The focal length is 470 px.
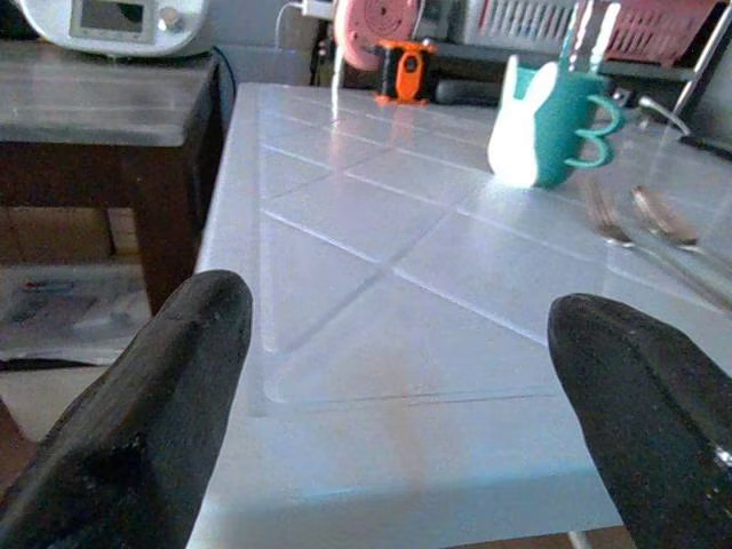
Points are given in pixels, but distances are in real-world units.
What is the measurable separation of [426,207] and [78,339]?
77.2 centimetres

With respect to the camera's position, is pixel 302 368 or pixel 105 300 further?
pixel 105 300

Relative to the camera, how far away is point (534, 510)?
0.506 feet

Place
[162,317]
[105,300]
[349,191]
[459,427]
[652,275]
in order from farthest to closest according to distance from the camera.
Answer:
[105,300] → [349,191] → [652,275] → [459,427] → [162,317]

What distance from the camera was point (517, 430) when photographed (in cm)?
16.0

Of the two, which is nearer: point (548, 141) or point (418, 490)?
point (418, 490)

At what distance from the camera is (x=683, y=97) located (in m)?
0.910

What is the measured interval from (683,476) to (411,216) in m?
0.265

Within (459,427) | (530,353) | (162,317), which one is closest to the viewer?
(162,317)

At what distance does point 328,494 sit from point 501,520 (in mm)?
62

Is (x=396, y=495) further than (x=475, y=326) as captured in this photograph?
No

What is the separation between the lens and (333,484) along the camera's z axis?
135 mm

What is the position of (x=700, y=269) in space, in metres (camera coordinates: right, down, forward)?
(0.213, -0.001, 0.294)

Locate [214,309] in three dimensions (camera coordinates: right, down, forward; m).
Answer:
(-0.027, 0.007, 0.081)

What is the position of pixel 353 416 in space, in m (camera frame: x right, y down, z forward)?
(-0.005, 0.050, 0.157)

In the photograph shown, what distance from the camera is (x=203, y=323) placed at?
0.075 meters

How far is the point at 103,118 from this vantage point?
0.460 m

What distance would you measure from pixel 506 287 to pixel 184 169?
1.210 ft

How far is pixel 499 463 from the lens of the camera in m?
0.148

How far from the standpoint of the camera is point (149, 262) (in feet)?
1.762

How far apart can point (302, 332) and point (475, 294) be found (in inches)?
3.69

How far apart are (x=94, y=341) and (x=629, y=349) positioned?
937 mm

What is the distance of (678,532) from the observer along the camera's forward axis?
0.206ft
